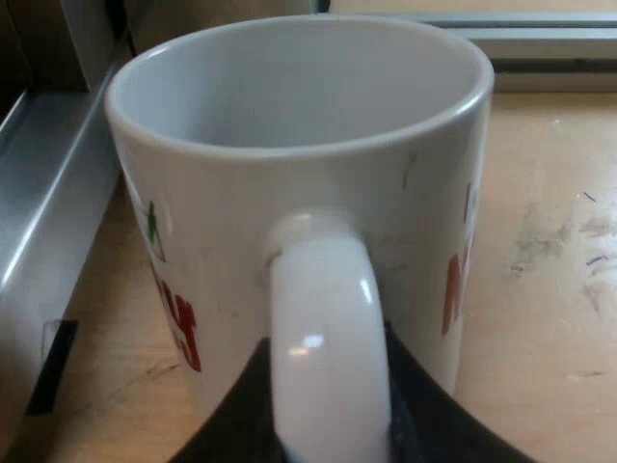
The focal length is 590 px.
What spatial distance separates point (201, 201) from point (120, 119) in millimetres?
26

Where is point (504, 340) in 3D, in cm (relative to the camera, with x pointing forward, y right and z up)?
(20.6, 6.5, -3.4)

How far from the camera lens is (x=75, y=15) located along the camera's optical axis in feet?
0.70

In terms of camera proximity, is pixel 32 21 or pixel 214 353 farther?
pixel 32 21

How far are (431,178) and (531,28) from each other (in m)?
0.24

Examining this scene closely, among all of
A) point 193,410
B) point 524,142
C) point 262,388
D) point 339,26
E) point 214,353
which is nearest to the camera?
point 262,388

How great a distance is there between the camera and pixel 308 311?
8.4 centimetres

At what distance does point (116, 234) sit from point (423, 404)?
19.7cm

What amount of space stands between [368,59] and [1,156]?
12.6 cm

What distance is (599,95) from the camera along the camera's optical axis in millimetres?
312

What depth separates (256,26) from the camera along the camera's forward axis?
156 millimetres

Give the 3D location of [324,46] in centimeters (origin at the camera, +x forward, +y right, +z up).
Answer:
(16.0, 0.2, 5.3)

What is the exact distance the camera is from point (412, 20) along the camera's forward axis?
307 millimetres

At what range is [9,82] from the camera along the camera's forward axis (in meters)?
0.22

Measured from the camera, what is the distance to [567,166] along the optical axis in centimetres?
27.3

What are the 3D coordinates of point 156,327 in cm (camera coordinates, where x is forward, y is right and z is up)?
(21.3, -5.8, -3.1)

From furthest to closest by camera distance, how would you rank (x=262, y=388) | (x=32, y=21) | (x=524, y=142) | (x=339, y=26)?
(x=524, y=142) → (x=32, y=21) → (x=339, y=26) → (x=262, y=388)

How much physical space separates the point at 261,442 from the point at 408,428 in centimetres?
1.9

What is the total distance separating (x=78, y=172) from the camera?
0.20m

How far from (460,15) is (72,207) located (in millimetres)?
219

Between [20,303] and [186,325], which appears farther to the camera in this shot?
[20,303]

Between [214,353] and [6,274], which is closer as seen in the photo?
[214,353]

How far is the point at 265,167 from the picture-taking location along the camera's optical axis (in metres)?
0.10
